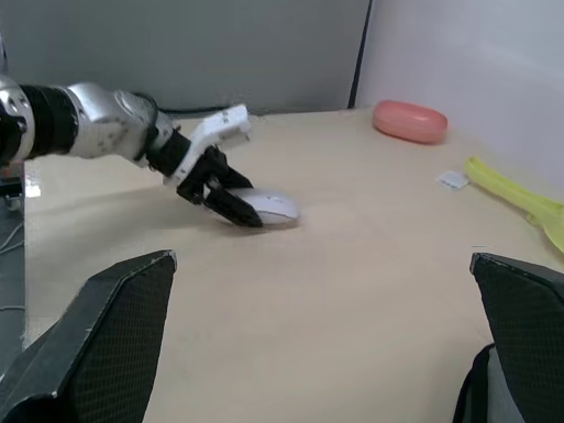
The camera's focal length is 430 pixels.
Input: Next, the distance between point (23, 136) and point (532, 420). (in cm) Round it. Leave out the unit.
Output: 36
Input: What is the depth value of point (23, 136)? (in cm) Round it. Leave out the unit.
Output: 32
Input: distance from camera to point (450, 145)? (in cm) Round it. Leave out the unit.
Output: 79
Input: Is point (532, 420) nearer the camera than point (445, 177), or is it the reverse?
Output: point (532, 420)
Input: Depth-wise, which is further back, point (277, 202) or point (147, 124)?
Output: point (277, 202)
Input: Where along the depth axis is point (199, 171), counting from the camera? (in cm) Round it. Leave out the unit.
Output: 45
